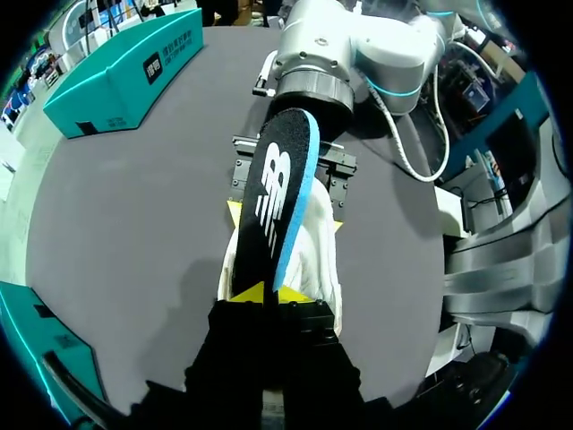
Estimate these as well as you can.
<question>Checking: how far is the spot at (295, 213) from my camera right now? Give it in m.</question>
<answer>0.083m</answer>
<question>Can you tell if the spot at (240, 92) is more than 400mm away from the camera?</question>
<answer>no</answer>
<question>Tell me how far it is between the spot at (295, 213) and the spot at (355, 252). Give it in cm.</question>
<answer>19.2cm</answer>
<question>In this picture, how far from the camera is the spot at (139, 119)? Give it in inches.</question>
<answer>9.6in</answer>
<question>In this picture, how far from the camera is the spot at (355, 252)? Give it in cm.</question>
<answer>24.0cm</answer>
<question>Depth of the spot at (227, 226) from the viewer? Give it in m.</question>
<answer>0.227m</answer>
